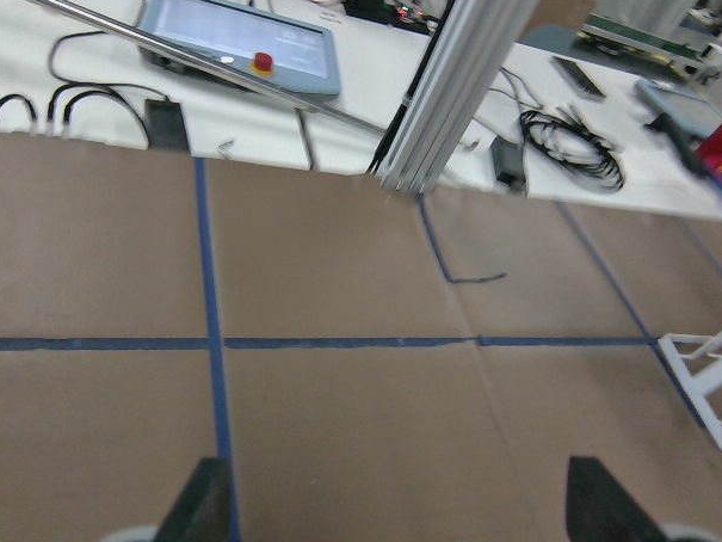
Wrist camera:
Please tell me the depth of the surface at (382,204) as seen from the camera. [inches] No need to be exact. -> 25
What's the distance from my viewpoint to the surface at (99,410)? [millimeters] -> 381
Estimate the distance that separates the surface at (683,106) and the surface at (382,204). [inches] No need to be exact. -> 44
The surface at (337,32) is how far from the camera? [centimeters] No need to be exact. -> 106
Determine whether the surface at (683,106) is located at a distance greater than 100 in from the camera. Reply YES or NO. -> NO
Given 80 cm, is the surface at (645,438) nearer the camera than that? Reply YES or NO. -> YES
